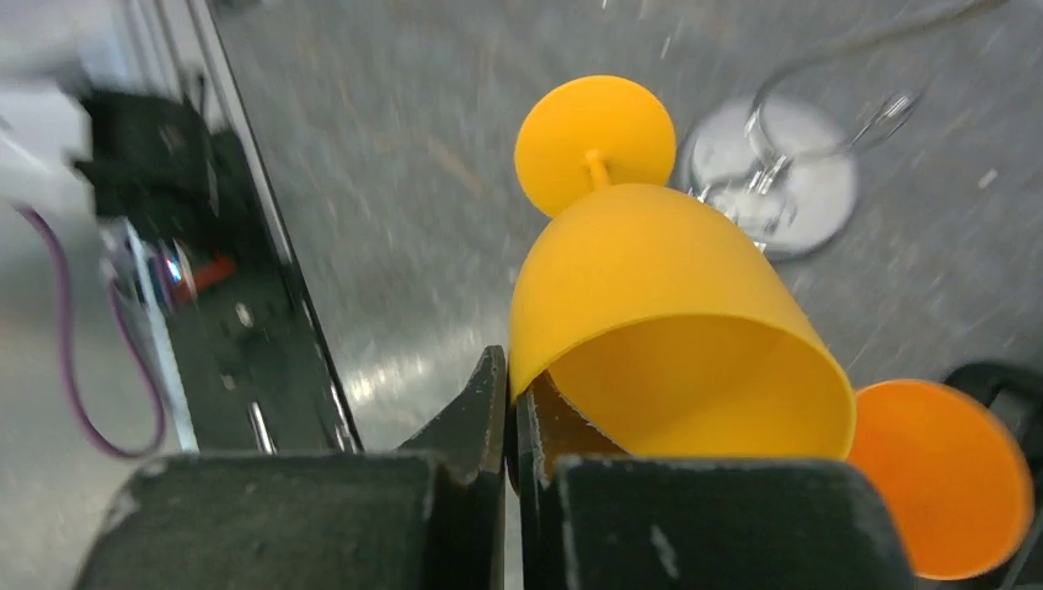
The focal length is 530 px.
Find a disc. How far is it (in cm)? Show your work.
Location: (599, 117)
Opposite edges: (516, 161), (669, 117)
Size in pixels = √((669 - 516)² + (161 - 117)²) = 159 px
Real size ≈ 6.9 cm
Distance from the camera = focal length · real size / size in pixels = 530 · 6.9 / 159 = 23.0 cm
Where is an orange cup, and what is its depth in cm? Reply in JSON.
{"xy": [936, 454], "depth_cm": 25.4}
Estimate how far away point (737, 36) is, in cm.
48.1
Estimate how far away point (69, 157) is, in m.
0.301
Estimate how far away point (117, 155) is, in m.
0.314
